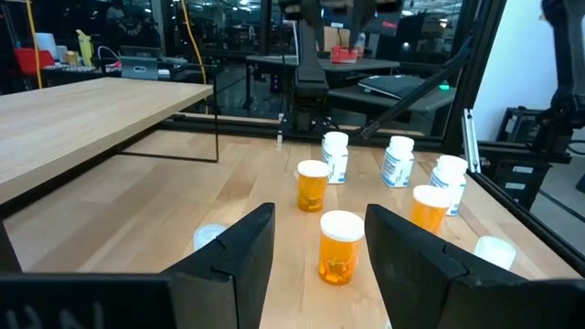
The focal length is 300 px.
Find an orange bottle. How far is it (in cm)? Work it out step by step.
Location: (340, 247)
Endpoints: (339, 284), (342, 210)
Size in the image = sqrt((342 - 339)^2 + (284 - 210)^2) = 74 px
Physical size ≈ 7.7 cm
Distance = focal length * physical size / size in the image = 300 * 7.7 / 74 = 31.2 cm
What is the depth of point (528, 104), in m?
3.111
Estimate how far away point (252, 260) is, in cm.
7.3
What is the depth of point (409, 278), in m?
0.073
